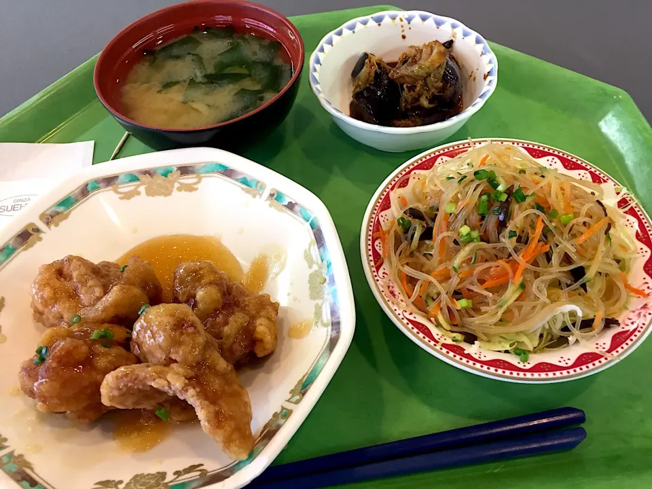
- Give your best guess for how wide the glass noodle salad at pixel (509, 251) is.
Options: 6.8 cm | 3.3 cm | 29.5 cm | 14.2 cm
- 14.2 cm
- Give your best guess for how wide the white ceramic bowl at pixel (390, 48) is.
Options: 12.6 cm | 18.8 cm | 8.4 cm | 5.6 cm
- 12.6 cm
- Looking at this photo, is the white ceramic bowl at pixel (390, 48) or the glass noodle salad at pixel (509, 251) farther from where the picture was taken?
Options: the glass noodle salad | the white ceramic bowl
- the white ceramic bowl
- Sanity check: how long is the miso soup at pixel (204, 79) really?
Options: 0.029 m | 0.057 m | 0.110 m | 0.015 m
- 0.110 m
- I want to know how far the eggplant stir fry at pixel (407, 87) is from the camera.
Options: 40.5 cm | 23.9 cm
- 40.5 cm
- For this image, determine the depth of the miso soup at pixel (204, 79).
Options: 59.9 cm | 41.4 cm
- 41.4 cm
